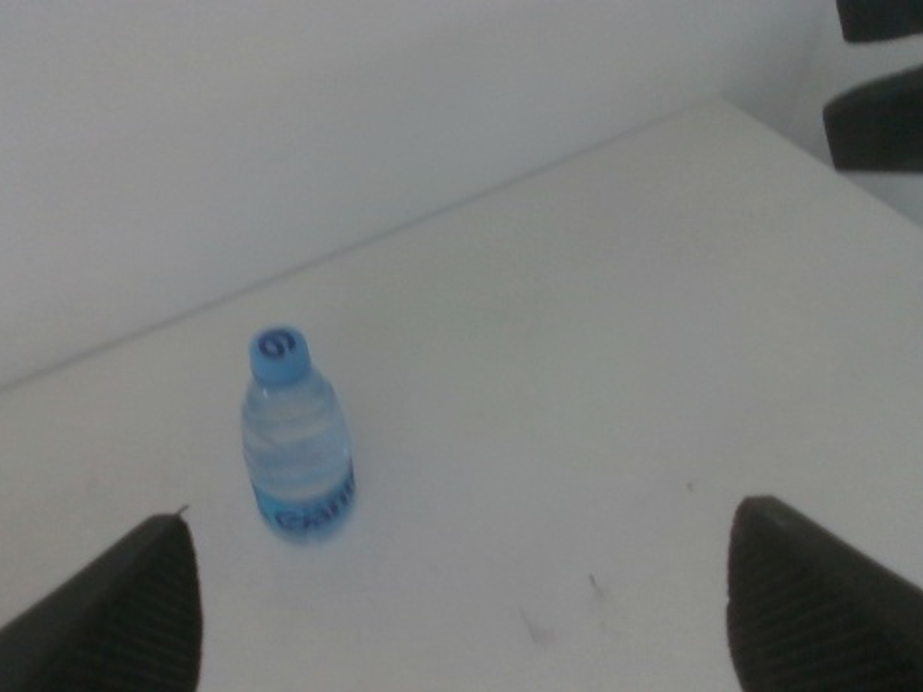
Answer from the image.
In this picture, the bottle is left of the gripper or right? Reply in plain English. For alignment with the bottle, the direction of travel is left.
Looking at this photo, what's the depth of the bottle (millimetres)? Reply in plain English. From the lens, the bottle is about 474 millimetres away.
